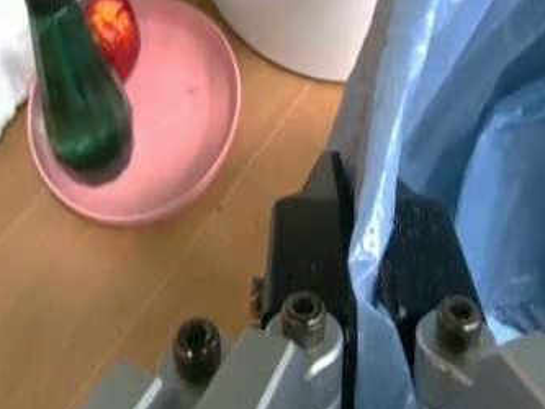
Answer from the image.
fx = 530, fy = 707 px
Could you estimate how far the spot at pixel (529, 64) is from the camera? about 0.194 metres
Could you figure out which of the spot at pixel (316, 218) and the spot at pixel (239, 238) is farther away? the spot at pixel (239, 238)
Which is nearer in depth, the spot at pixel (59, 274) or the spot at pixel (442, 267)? the spot at pixel (442, 267)
